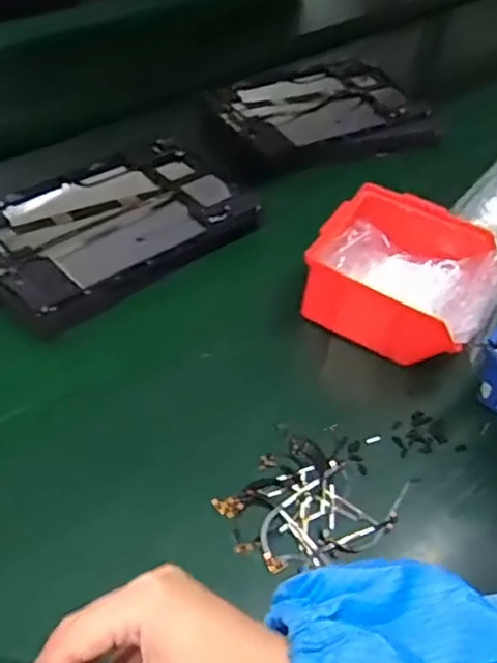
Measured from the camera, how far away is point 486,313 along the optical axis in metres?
0.470

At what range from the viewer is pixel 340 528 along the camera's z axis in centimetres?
40.6

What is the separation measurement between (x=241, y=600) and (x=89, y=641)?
0.466 ft

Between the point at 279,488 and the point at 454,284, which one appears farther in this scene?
the point at 454,284

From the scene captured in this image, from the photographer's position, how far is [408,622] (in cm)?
27.8

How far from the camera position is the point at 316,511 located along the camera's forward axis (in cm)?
41.1

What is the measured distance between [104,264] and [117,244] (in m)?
0.028

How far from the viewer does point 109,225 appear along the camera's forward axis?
567 millimetres

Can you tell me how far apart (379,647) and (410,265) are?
13.92 inches

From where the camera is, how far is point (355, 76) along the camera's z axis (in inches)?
30.26

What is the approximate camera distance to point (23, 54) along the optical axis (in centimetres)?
95.5

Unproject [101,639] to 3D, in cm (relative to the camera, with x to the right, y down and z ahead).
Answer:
(-6.0, 12.6, 25.7)

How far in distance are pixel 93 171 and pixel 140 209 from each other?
0.072m

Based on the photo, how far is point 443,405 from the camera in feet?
1.560

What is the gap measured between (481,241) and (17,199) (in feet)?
1.317

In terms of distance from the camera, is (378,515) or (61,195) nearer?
(378,515)

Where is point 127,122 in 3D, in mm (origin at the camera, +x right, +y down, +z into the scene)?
(-141, -243, 767)

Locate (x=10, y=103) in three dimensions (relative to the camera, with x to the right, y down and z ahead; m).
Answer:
(-0.356, -0.341, 0.988)

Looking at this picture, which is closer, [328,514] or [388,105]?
[328,514]

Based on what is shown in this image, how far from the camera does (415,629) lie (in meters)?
0.276

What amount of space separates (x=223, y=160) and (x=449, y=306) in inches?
12.00

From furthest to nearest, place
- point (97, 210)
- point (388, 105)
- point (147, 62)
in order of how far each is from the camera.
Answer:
point (147, 62) → point (388, 105) → point (97, 210)

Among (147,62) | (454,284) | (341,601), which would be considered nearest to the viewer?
(341,601)
